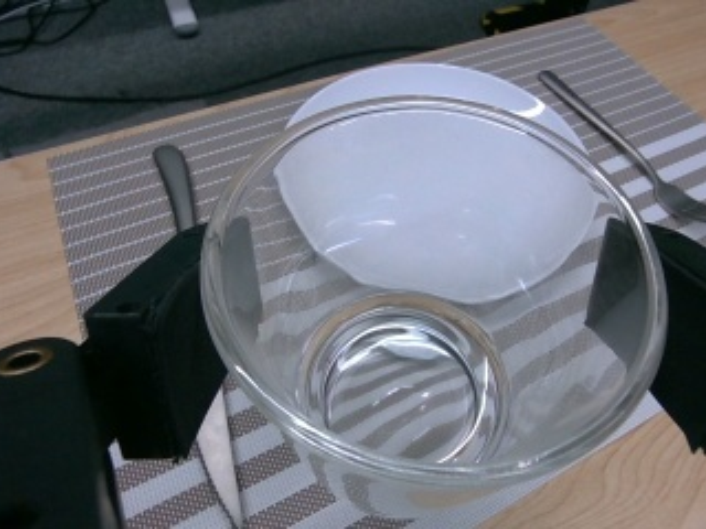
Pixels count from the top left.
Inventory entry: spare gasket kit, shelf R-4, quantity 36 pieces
Operator: what depth is the utensil handle at pixel <173, 179> at
(in cm) Digits only.
Robot: 30.5
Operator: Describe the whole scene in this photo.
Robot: A clear glass is held between two black gripper fingers above a table setting. Behind it is a white plate on a striped placemat, with a knife on the left and a fork on the right. A dark floor with some cables is visible past the edge of the wooden table.
Operator: The plate at pixel <415, 82>: less than 81 cm from camera?
Robot: Yes.
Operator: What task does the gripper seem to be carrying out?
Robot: It seems to be setting or clearing a table by moving a glass.
Operator: Which one is deeper in the image, point <636, 27> or point <188, 375>?
Robot: point <636, 27>
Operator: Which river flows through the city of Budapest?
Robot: The Danube
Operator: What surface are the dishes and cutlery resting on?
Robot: They are on a striped placemat on a light wooden table.
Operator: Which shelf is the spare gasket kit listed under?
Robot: Shelf R-4
